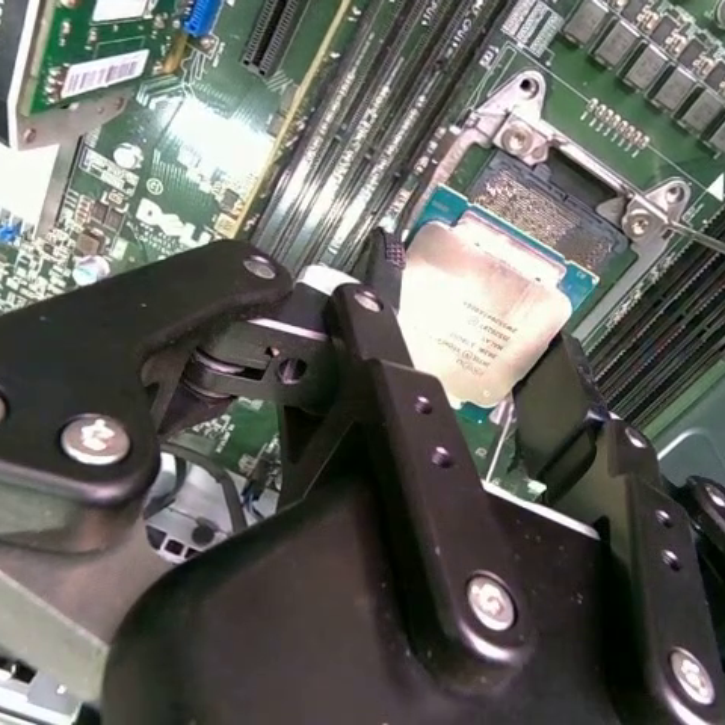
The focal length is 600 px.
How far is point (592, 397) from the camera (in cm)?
13.4
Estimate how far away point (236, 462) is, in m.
0.26
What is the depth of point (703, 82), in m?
0.17
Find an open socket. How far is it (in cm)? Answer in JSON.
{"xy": [547, 204], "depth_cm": 18.6}
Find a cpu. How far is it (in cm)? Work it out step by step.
Location: (487, 310)
Opposite edges: (407, 266), (542, 351)
Size in pixels = √((542 − 407)² + (351 − 266)²) = 160 px
Real size ≈ 4.2 cm
Distance from the camera = focal length × real size / size in pixels = 600 × 4.2 / 160 = 15.8 cm
